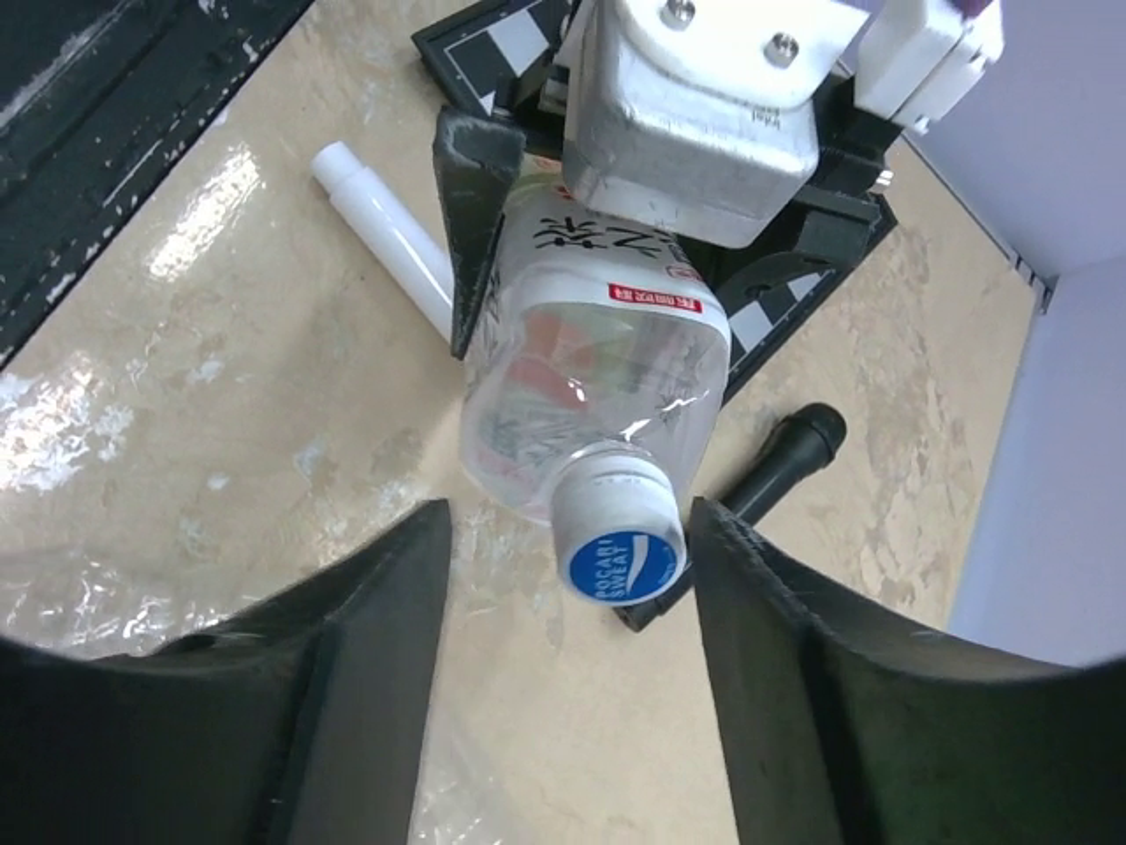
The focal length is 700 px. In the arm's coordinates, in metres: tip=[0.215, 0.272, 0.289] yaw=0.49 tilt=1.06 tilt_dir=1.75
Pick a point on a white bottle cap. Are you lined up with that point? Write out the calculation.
White bottle cap: pixel (616, 514)
Spot straight below the gripper: (566, 516)
Offset right in the image ≈ 0.009 m
Offset up in the image ≈ 0.000 m
Image right, in the arm's axes = (cos(yaw), sin(yaw)) = (cos(0.49), sin(0.49)) = (0.882, 0.471)
Image up, in the arm's axes = (-sin(yaw), cos(yaw)) = (-0.471, 0.882)
Move = offset right × image right + offset up × image up = 0.009 × (0.882, 0.471) + 0.000 × (-0.471, 0.882) = (0.008, 0.004) m
New position = tip + move = (0.215, 0.272) + (0.008, 0.004) = (0.223, 0.276) m
Length of the move = √(0.008² + 0.004²) = 0.009 m
Lined up (within 0.02 m)? 0.009 < 0.02, so yes
